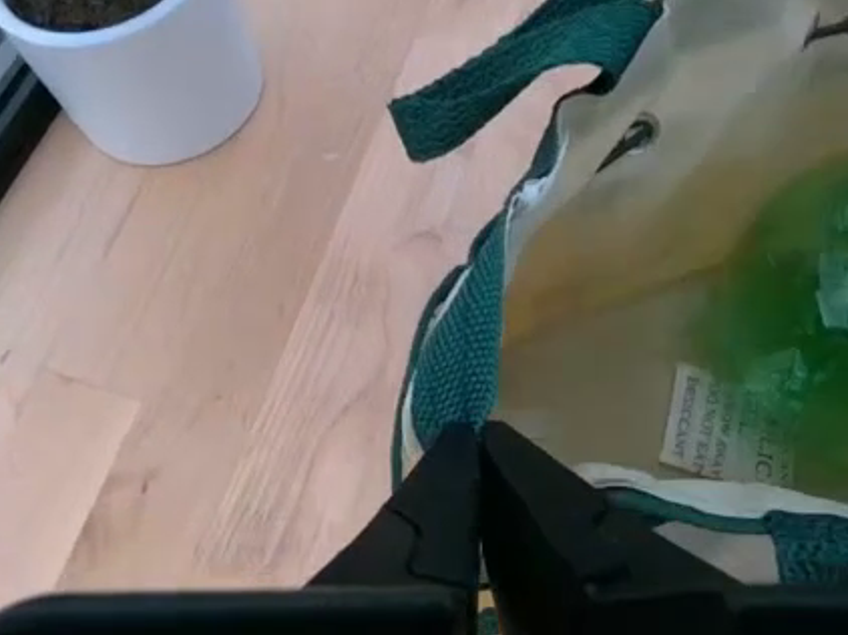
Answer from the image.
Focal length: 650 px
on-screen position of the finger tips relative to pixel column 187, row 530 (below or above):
above
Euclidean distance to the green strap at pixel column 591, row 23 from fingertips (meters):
0.080
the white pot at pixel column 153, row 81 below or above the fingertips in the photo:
above
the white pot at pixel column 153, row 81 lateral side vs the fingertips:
left
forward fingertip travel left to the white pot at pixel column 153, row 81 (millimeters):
182
